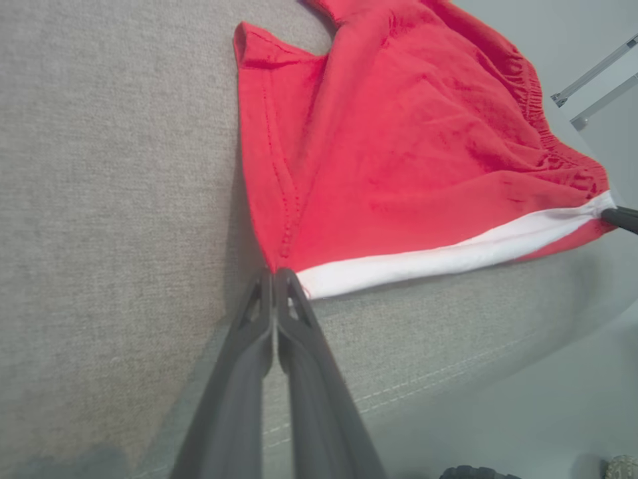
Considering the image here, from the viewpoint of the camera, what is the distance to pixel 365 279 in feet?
0.52

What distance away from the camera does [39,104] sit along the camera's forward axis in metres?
0.11

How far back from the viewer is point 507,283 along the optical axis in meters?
0.24

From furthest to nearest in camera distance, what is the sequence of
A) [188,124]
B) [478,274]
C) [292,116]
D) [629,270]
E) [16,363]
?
1. [629,270]
2. [478,274]
3. [292,116]
4. [188,124]
5. [16,363]

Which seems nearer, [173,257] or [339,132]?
[173,257]

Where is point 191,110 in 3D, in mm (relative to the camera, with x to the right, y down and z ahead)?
(-58, -59, 141)

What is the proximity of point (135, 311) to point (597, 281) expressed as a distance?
0.40m

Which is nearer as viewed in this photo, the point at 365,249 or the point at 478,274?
the point at 365,249

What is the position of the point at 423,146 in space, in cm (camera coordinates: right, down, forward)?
(6.6, -6.0, 21.9)

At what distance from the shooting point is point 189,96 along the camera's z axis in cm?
14.3

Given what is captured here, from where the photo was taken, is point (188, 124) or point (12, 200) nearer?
point (12, 200)

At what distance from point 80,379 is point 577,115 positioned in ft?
4.81

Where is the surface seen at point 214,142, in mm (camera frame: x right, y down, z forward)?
(-47, -44, 142)

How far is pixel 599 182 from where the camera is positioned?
10.25 inches

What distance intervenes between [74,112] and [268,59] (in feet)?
0.33

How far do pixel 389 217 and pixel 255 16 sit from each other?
0.14 meters

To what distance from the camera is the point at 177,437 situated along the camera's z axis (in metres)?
0.10

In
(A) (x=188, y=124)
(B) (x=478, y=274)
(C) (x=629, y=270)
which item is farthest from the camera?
(C) (x=629, y=270)

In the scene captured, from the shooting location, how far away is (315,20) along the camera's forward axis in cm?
22.5

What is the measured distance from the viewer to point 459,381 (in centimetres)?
19.0

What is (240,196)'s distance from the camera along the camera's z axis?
0.14 meters

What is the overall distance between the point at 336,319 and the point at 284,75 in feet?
0.43

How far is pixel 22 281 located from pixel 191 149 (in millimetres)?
78
